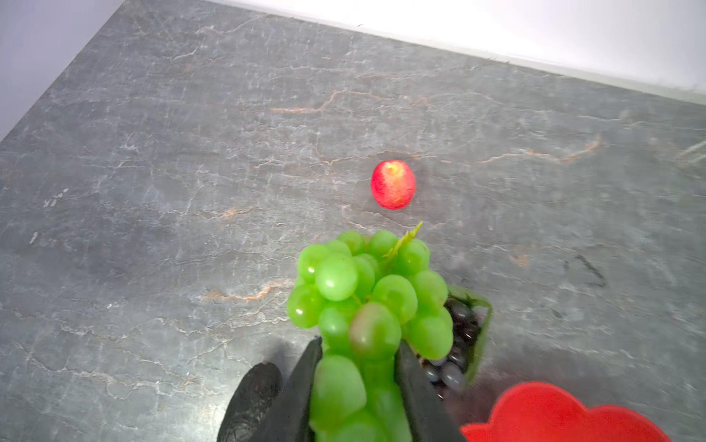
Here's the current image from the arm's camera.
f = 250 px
Which side of the leaf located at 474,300 would you tap to send it away from the middle of the picture, right or left?
(a) right
(b) left

b

To drag the red scalloped fruit bowl located at 538,413 toward the middle of the image, which side of it do you hold, right or left?
(a) left
(b) right

a

Would the leaf get closer to the centre if the camera's view shifted right?
(a) yes
(b) no

a

